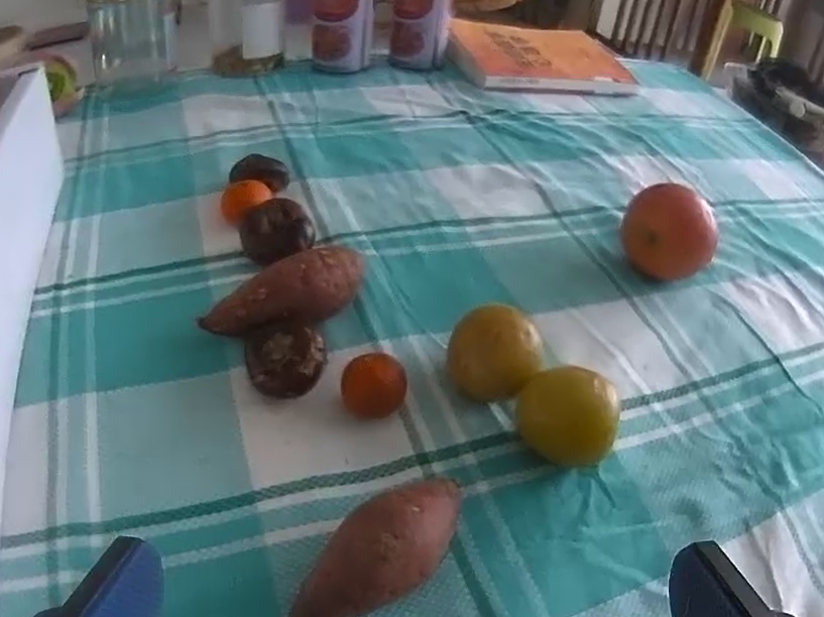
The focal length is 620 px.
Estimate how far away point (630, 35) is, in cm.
214.8
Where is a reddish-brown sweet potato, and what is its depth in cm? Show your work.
Position in the image: (394, 538)
Edges: (297, 592), (459, 511)
Apparent size = sqrt((459 - 297)^2 + (592 - 511)^2) = 181 px
Physical size ≈ 7.3 cm
Distance from the camera = focal length * physical size / apparent size = 620 * 7.3 / 181 = 25.0 cm
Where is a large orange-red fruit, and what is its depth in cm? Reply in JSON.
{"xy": [669, 225], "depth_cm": 38.2}
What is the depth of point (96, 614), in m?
0.08
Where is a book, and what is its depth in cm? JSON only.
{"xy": [500, 56], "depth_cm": 62.5}
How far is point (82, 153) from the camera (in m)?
0.46
